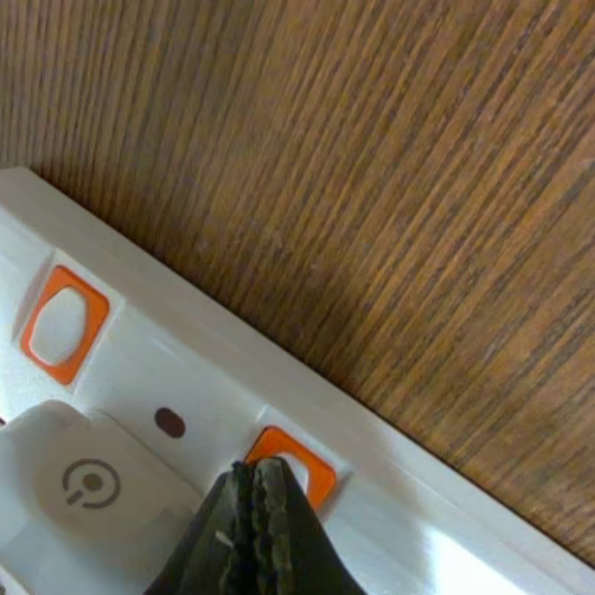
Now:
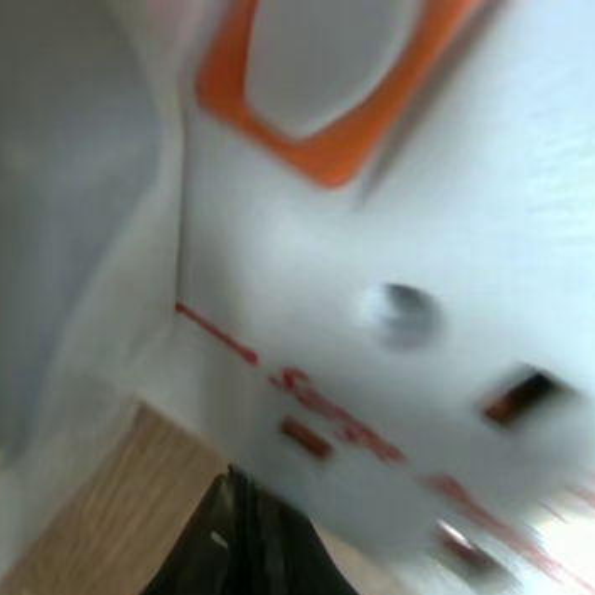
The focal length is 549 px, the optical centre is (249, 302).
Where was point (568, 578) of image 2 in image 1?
out of view
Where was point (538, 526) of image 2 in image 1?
out of view
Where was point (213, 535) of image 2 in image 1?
on the gripper
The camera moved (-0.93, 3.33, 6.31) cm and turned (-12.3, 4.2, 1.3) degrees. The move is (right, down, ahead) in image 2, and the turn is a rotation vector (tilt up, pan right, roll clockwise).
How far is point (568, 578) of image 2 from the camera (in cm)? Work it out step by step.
Match in image 1: out of view, so can't triangulate
Estimated depth: about 5.9 cm
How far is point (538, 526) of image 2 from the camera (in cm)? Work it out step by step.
Match in image 1: out of view, so can't triangulate
Estimated depth: about 5.7 cm
